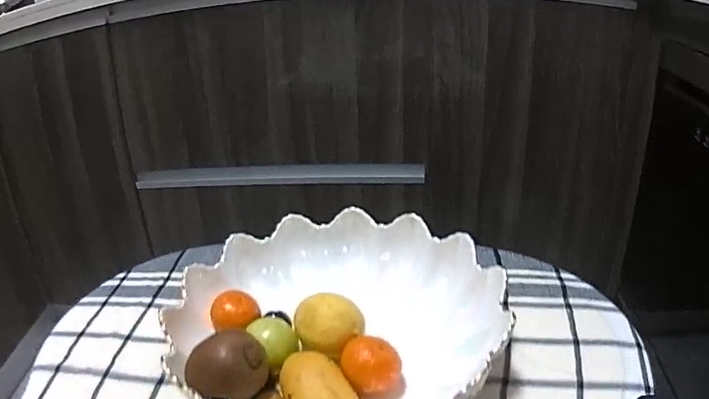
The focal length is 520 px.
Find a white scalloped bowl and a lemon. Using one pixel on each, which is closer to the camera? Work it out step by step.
White scalloped bowl: at (426, 268), depth ≈ 49.9 cm
Lemon: at (329, 322), depth ≈ 40.7 cm
Depths: 40.7 < 49.9
Closer to the camera: lemon
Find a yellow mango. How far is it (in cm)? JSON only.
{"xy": [321, 390], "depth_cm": 36.3}
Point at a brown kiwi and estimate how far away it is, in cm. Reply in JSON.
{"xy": [228, 364], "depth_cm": 33.5}
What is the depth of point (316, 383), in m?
0.366
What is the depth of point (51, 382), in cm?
38.8
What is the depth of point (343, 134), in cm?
90.7
